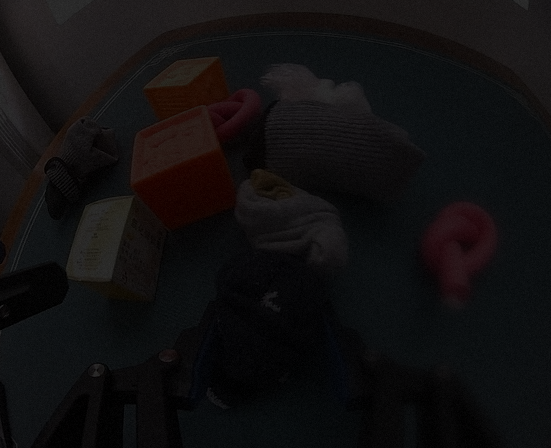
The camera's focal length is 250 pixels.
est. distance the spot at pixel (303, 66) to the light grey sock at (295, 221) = 5 inches
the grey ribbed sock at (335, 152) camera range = 5 inches
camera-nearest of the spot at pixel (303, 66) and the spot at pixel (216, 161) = The spot at pixel (216, 161)
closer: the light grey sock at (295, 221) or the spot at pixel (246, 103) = The light grey sock at (295, 221)
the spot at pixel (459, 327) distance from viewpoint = 4 inches
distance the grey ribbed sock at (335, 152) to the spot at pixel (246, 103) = 4 inches
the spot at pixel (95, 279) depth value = 4 inches
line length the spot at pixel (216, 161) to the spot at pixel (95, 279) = 4 inches
